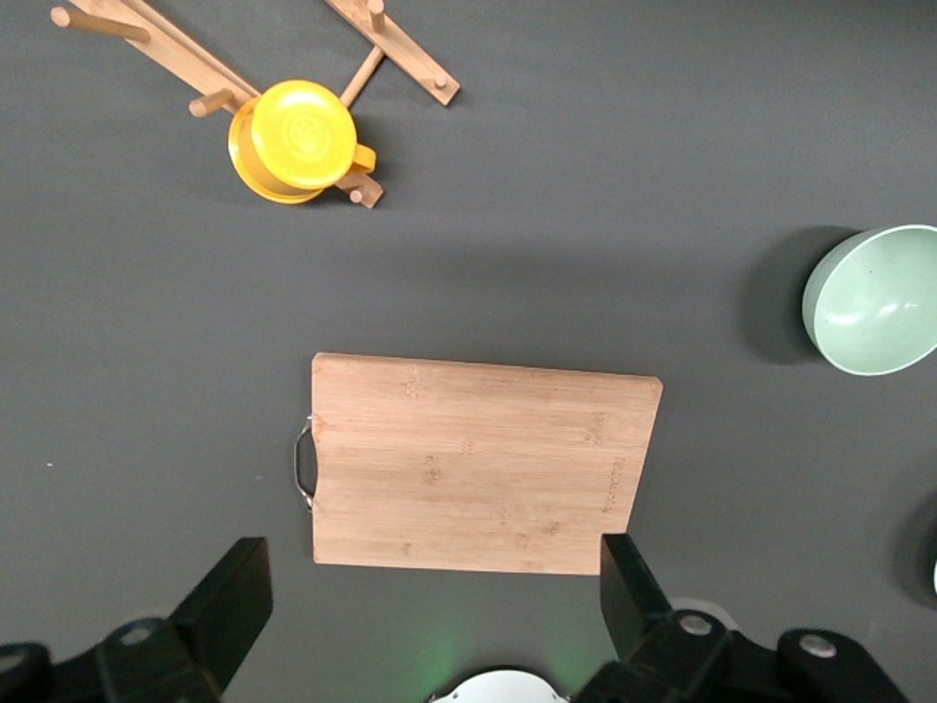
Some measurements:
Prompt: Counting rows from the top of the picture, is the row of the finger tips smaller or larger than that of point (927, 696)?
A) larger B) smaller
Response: B

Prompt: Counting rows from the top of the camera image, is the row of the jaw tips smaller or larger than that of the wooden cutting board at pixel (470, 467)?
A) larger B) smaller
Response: A

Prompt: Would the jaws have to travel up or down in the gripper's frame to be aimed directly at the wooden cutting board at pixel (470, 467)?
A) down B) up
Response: A

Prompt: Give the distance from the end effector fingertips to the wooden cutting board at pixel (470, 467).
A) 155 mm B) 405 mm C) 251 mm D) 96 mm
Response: B

